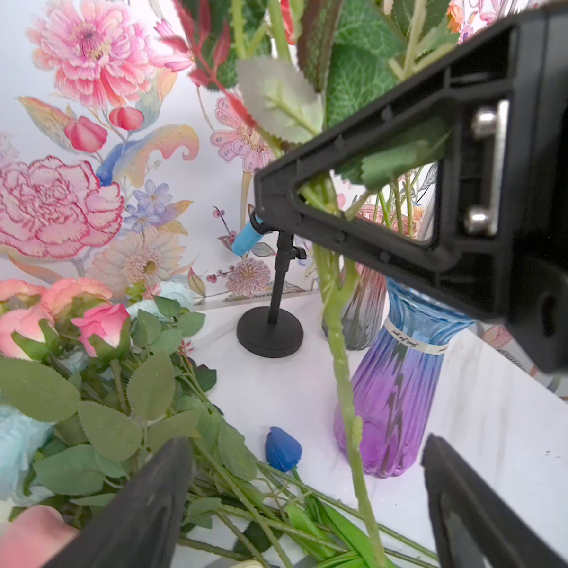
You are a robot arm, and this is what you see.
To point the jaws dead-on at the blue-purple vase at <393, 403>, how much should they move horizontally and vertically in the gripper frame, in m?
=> You'd move 0.088 m to the right and 0.168 m down.
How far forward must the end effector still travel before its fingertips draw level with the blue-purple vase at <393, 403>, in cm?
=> 17.5 cm more.
